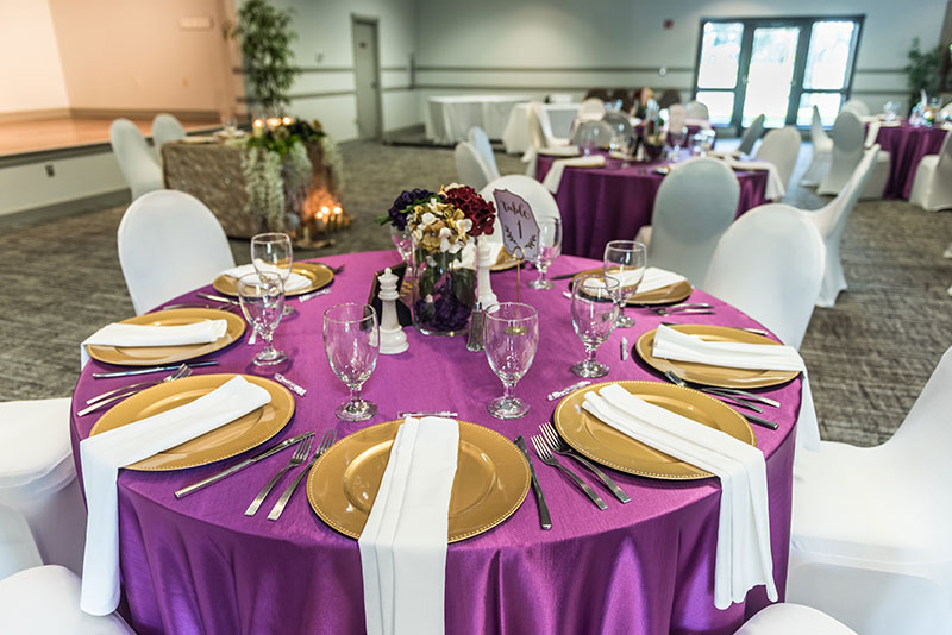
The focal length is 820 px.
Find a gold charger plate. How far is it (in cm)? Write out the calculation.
Location: (469, 495)
Endpoints: (307, 481), (528, 478)
Size in the image = √((528 - 307)² + (481 - 478)²) = 221 px
Real size ≈ 29.7 cm
Depth = focal length · real size / size in the image = 820 · 29.7 / 221 = 110.2 cm
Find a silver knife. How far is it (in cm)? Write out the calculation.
Location: (242, 465)
Endpoints: (175, 496), (312, 432)
Size in the image = √((312 - 175)² + (496 - 432)²) = 151 px
Real size ≈ 20.3 cm
Depth = focal length · real size / size in the image = 820 · 20.3 / 151 = 110.2 cm
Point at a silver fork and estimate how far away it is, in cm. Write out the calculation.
Location: (135, 390)
Endpoints: (76, 414), (190, 369)
Size in the image = √((190 - 76)² + (414 - 369)²) = 123 px
Real size ≈ 21.5 cm
Depth = focal length · real size / size in the image = 820 · 21.5 / 123 = 143.3 cm
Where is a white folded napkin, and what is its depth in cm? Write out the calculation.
Location: (132, 451)
Endpoints: (80, 605), (235, 377)
Size in the image = √((235 - 80)² + (605 - 377)²) = 276 px
Real size ≈ 39.0 cm
Depth = focal length · real size / size in the image = 820 · 39.0 / 276 = 115.9 cm
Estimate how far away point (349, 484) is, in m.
1.085
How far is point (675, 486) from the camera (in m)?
1.098
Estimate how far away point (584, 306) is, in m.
1.354
